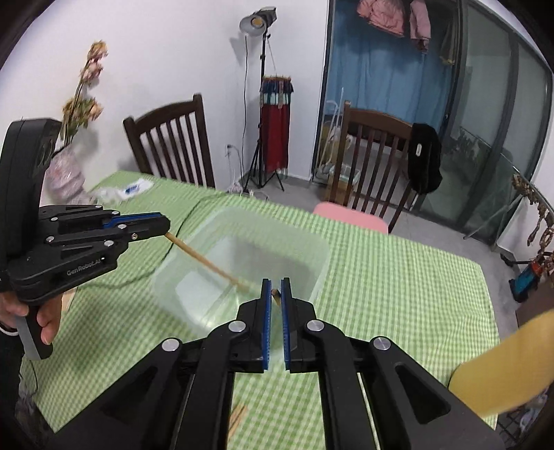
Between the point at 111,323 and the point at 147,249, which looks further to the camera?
the point at 147,249

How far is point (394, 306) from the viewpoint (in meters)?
0.345

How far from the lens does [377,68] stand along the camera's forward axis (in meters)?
1.945

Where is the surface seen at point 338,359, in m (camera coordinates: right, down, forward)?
(0.021, 0.046, 0.060)

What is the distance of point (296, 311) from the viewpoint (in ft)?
0.311

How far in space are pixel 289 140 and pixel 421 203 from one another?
4.592 ft

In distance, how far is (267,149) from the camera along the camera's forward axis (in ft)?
5.194

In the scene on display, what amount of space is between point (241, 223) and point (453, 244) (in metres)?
2.157

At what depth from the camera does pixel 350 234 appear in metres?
0.486

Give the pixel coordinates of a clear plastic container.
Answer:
(265, 251)

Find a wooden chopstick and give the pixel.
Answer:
(207,261)

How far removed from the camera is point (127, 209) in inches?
20.37

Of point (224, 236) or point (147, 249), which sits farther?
point (147, 249)

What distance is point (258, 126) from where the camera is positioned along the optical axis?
1.550 meters

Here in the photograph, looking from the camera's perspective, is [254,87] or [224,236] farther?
[254,87]

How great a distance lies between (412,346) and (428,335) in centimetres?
4.9

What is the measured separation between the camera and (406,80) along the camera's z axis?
187.4cm

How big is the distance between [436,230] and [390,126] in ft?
4.905

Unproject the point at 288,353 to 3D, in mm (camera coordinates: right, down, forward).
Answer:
(4, 48, 69)
